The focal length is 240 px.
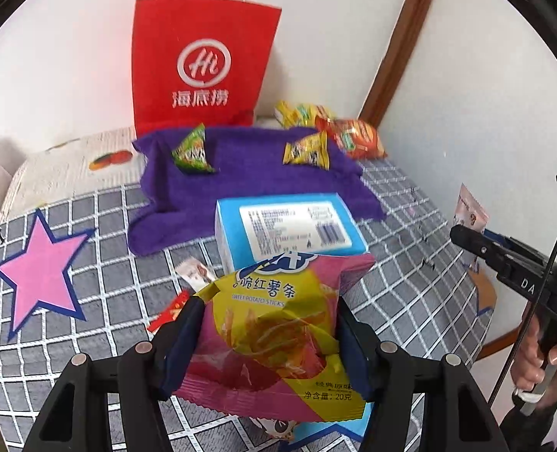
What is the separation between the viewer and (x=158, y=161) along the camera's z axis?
30.1cm

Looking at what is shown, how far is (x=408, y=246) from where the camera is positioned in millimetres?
368

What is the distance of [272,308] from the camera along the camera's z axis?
0.085 m

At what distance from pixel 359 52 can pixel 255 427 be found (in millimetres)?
815

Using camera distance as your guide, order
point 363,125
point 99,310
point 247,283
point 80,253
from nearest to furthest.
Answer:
point 247,283 → point 99,310 → point 80,253 → point 363,125

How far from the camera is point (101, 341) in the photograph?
16.0 centimetres

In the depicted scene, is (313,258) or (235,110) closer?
(313,258)

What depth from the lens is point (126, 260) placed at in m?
0.224

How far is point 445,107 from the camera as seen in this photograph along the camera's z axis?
0.491 m

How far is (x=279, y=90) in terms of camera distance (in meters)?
0.527

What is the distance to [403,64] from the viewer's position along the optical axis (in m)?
0.542

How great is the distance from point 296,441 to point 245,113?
19.28 inches

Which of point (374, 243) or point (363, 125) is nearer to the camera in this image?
point (374, 243)

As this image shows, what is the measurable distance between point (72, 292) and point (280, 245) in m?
0.236

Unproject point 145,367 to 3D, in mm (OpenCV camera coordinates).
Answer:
(-42, 44, 56)

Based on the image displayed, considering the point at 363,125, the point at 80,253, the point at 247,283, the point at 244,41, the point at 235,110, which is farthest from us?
the point at 363,125

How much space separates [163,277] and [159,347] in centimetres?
17.9

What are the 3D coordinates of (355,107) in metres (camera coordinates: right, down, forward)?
(0.260, -0.398, 0.693)

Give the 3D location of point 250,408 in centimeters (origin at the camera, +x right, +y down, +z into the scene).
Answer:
(-1.1, 8.1, 8.2)

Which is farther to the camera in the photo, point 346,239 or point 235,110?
point 235,110

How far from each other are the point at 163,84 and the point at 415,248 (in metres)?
0.498

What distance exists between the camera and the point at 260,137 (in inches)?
16.71

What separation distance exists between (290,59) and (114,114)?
41.6cm
